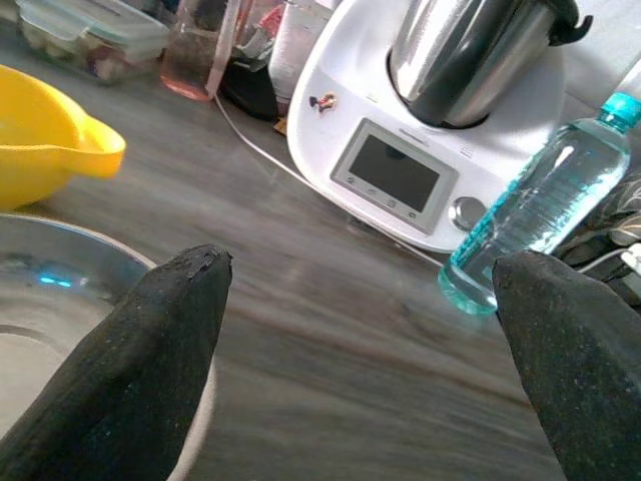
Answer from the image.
In this image, the depth of the spot at (229, 243) is roughly 0.306 m.
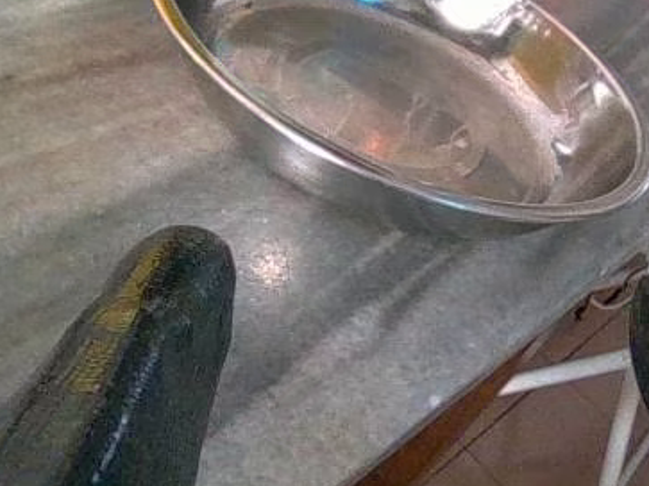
In this image, the depth of the spot at (376, 363) is roughly 0.160 m.
